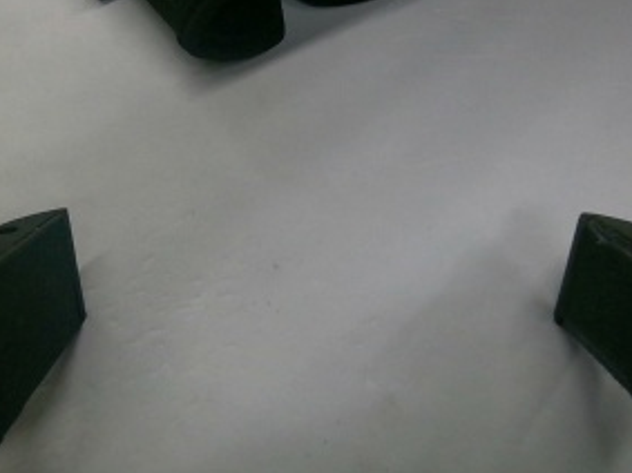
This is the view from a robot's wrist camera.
estimated depth of the point at column 177, row 291 ... 0.095 m
range to the point at column 630, row 429 ... 0.091 m
d(the point at column 452, row 41, the point at column 231, row 324) ... 0.093 m
the point at column 452, row 41 distance to camera ... 0.129 m
depth at the point at column 235, row 155 ... 0.109 m
